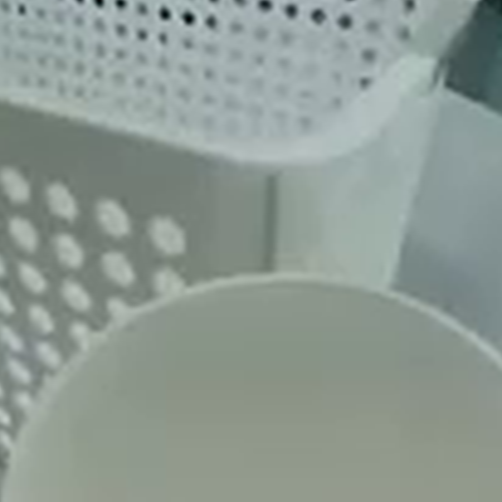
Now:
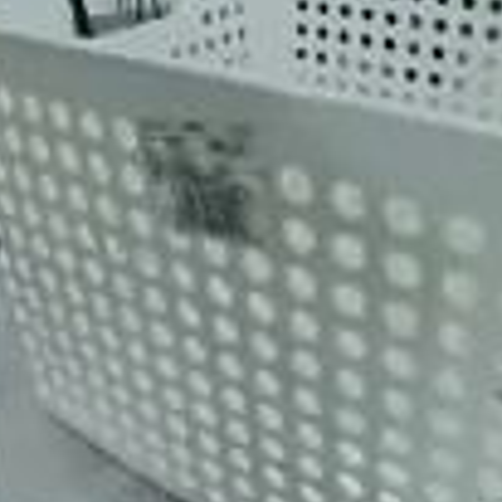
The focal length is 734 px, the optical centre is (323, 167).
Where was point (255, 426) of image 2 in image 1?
out of view
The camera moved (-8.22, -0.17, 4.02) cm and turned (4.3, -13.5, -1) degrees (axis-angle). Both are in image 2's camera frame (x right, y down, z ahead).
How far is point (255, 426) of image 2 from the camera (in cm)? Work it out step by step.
Same point in image 1: out of view, so can't triangulate
Depth ≈ 25.1 cm
